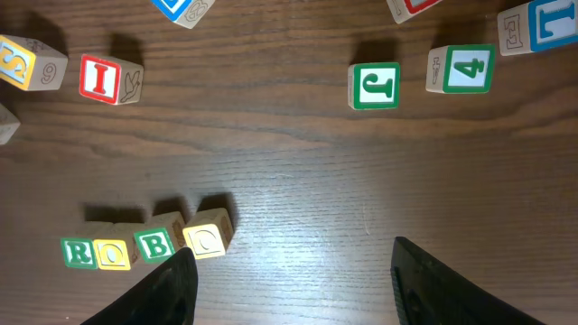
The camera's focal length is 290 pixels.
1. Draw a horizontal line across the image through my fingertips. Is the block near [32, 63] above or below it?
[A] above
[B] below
A
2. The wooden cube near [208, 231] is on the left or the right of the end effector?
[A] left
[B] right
A
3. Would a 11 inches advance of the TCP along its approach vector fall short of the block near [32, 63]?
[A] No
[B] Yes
A
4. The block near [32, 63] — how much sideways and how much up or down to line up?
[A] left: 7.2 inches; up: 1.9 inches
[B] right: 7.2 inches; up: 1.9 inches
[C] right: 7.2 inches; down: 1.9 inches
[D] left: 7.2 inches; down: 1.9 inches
A
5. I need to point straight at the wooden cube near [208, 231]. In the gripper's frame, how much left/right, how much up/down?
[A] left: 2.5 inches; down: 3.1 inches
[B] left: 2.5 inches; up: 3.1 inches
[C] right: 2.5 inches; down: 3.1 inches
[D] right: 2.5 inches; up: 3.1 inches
A
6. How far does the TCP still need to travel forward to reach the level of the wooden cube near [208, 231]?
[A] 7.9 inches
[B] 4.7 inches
B
